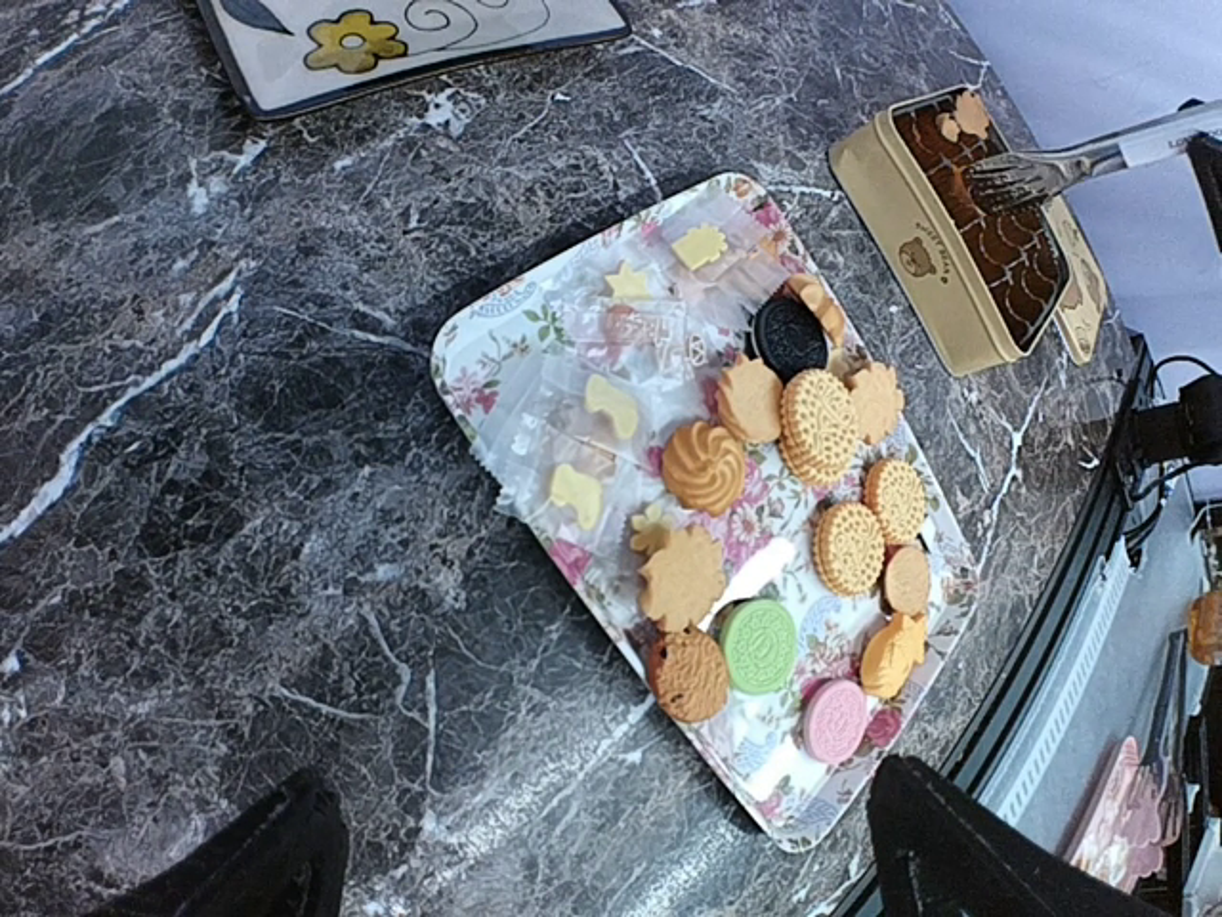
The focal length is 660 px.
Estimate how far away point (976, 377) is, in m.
0.42
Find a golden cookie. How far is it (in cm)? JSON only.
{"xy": [684, 577], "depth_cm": 26.2}
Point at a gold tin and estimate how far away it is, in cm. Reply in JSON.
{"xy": [888, 190], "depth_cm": 35.3}
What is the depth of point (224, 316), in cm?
21.5
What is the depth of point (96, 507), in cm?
18.5
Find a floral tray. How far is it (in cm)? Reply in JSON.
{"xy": [294, 56], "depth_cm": 22.6}
